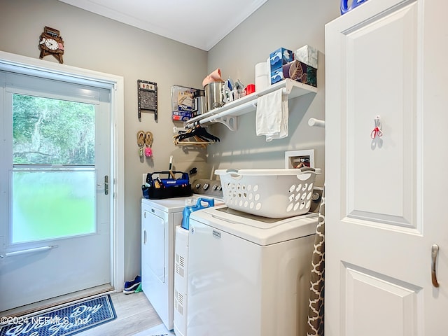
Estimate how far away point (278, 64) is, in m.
1.53
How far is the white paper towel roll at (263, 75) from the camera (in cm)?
166.3
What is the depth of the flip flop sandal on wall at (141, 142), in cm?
233.4
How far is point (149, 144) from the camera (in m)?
2.37
